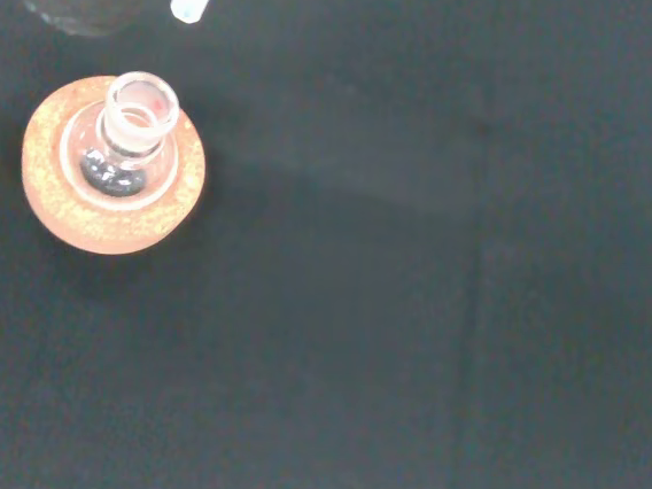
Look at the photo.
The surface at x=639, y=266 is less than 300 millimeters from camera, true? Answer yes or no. No
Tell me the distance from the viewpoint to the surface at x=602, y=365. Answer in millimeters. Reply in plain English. Along the camera's viewing axis, the surface at x=602, y=365 is 446 millimeters out.
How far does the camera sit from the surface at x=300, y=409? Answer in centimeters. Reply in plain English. The z-distance from the camera to the surface at x=300, y=409 is 36.1 centimeters.
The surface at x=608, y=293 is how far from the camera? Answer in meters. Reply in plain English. Looking through the camera, the surface at x=608, y=293 is about 0.460 meters away.
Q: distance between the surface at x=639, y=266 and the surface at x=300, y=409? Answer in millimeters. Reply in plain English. From the surface at x=639, y=266 to the surface at x=300, y=409 it is 262 millimeters.
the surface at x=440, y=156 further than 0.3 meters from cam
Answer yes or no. Yes
